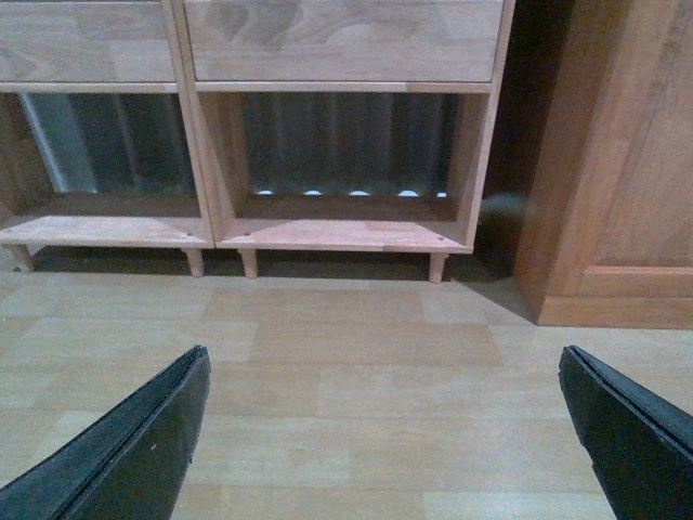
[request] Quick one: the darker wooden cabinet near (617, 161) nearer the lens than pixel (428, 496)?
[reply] No.
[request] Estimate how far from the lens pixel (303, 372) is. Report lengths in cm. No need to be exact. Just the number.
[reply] 83
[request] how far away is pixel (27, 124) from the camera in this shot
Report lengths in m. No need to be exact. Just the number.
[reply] 1.12
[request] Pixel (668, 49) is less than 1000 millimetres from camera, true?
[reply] Yes.
